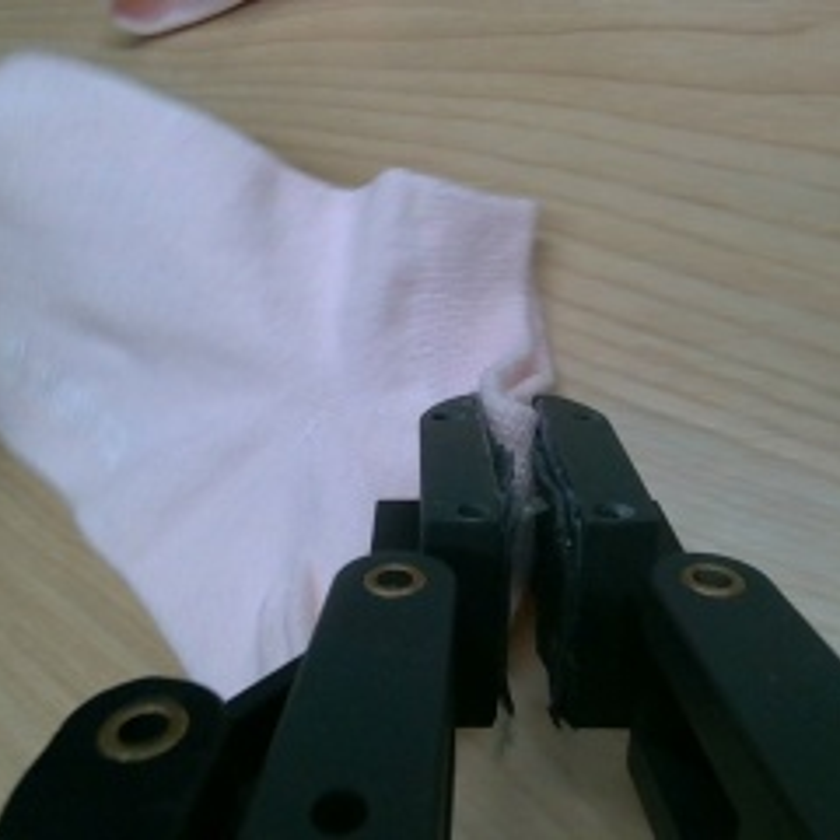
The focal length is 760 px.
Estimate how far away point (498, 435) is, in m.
0.094
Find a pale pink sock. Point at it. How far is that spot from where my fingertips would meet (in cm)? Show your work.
Where the fingertips would meet: pixel (506, 463), depth: about 11.2 cm
Pale pink sock: pixel (204, 320), depth: about 12.0 cm
Ahead = object depth - fingertip depth = 12.0 - 11.2 = 0.8 cm
Right of the fingertips: about -4.7 cm
Down from the fingertips: about -2.2 cm
Distance = sqrt(ahead^2 + right^2 + down^2) = sqrt(0.8^2 + (-4.7)^2 + (-2.2)^2) = 5.3 cm
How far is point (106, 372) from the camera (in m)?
0.140
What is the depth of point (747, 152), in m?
0.131
